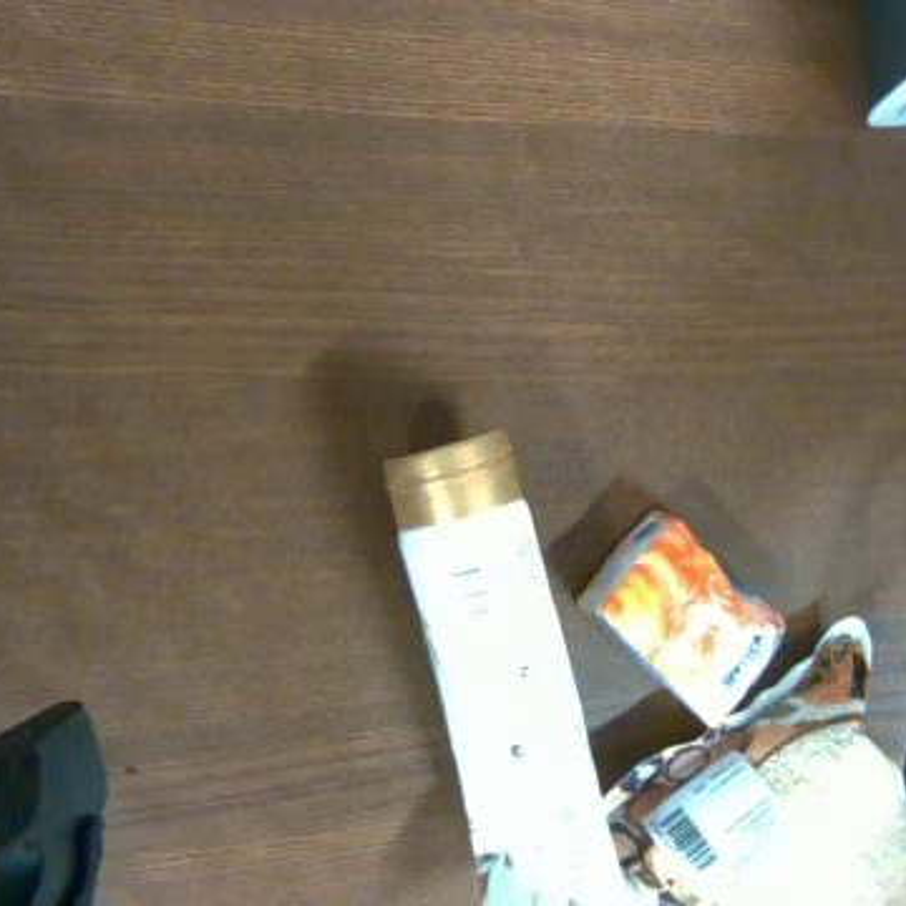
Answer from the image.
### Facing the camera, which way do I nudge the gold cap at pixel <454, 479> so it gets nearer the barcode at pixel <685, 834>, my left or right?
Left.

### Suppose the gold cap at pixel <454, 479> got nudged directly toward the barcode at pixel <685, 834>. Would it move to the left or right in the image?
Right.

